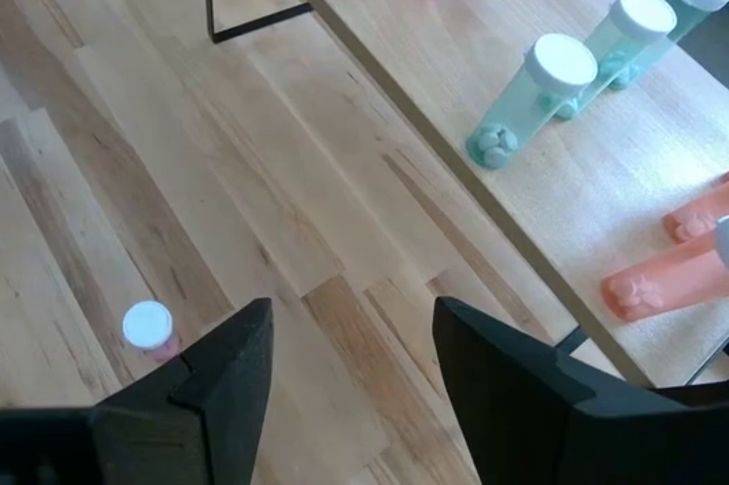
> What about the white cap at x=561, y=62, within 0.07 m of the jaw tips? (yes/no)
no
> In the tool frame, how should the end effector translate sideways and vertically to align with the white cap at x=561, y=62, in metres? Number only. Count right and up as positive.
+0.080, +0.060
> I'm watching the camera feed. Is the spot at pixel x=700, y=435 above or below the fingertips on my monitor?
below
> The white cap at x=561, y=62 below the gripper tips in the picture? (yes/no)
no
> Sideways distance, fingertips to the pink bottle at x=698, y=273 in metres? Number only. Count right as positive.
+0.128
